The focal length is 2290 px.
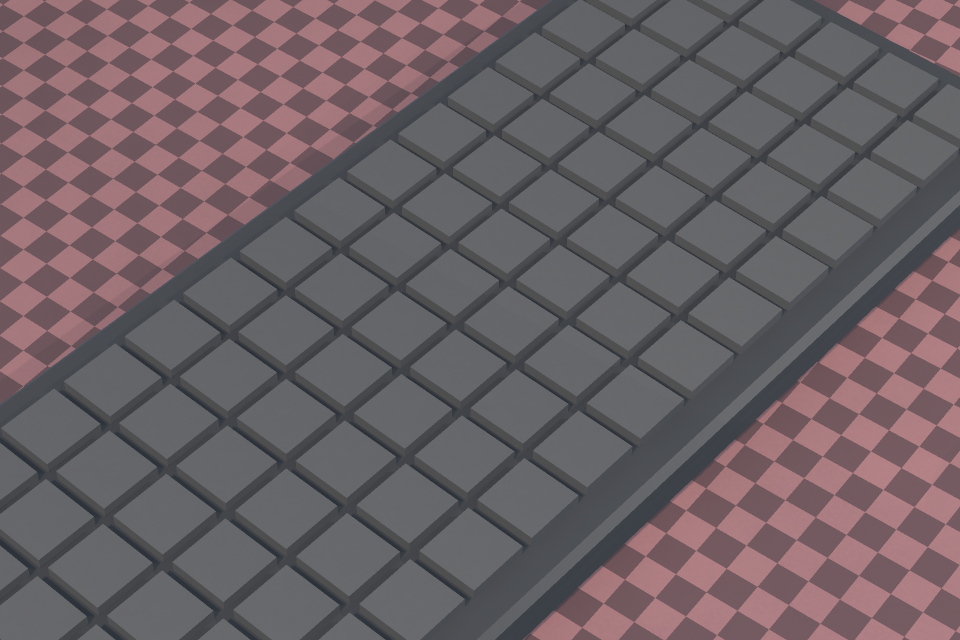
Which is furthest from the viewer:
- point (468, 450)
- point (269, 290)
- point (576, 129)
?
point (576, 129)

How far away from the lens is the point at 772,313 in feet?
1.799

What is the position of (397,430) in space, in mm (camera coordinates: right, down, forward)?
(-19, 25, 523)

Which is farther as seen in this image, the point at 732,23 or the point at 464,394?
the point at 732,23

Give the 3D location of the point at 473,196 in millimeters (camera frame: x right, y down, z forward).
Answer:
(-2, -31, 575)

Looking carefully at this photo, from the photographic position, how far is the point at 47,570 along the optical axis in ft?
1.639

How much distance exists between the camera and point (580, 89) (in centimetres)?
60.3

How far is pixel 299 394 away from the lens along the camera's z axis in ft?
1.740

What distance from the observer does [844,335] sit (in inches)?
22.19

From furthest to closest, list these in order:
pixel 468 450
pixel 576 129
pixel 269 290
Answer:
pixel 576 129, pixel 269 290, pixel 468 450

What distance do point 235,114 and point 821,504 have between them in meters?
0.198

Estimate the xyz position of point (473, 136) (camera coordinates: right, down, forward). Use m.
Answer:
(-0.002, -0.047, 0.590)

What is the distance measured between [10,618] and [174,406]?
0.066 metres

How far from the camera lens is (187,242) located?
588 mm

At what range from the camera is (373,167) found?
1.910ft

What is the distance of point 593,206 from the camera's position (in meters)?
0.575

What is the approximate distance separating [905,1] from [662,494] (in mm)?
202

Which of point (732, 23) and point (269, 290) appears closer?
point (269, 290)

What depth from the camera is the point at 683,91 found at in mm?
602

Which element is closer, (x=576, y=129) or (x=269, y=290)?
(x=269, y=290)

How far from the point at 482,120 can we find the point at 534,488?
4.86 inches

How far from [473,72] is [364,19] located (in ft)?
0.169

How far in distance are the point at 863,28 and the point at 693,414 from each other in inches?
5.86
